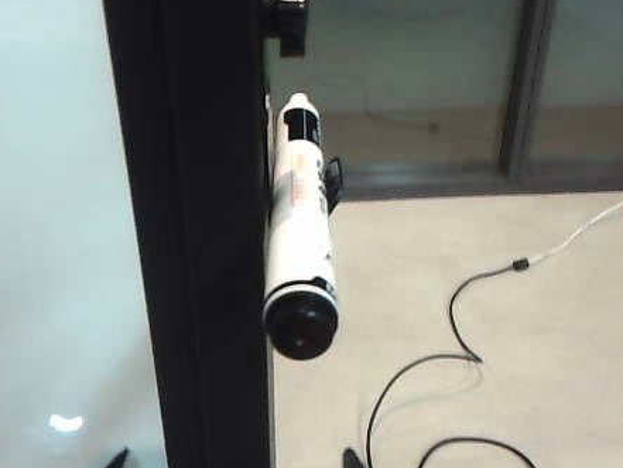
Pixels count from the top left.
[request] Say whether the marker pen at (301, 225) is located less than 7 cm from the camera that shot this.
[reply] No.
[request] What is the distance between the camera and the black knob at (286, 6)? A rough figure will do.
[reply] 14 cm.
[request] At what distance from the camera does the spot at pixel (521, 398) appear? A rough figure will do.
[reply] 126 cm.
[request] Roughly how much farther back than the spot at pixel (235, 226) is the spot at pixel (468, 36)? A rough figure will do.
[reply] 161 cm.
